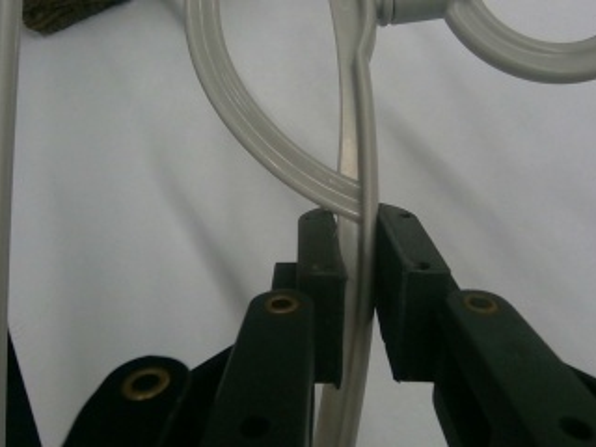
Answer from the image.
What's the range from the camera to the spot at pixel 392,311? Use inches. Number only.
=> 3.1
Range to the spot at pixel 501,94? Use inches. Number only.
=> 9.2
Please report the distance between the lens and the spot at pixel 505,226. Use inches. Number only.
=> 7.8
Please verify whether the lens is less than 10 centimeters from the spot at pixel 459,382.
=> yes
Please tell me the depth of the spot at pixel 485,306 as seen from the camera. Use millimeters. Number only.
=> 71
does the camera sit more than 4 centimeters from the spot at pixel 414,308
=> yes
